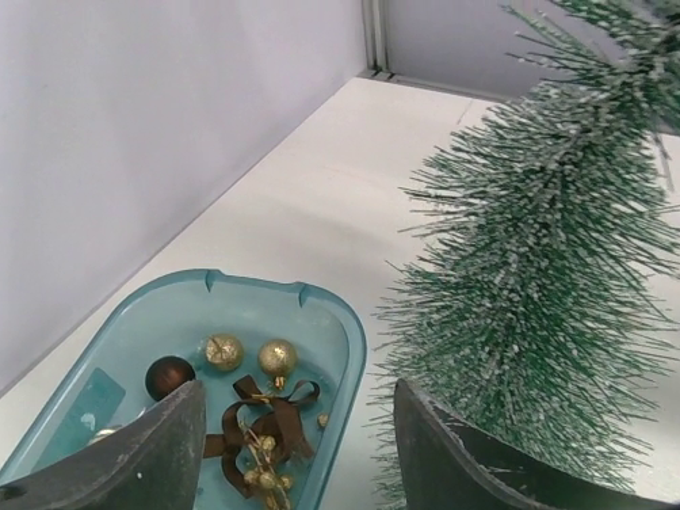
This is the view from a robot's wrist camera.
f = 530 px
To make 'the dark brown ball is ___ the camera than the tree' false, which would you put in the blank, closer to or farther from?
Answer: closer to
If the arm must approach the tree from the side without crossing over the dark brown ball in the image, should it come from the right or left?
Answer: right
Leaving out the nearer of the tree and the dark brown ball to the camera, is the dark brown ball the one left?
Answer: yes
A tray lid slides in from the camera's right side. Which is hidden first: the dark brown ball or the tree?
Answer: the tree
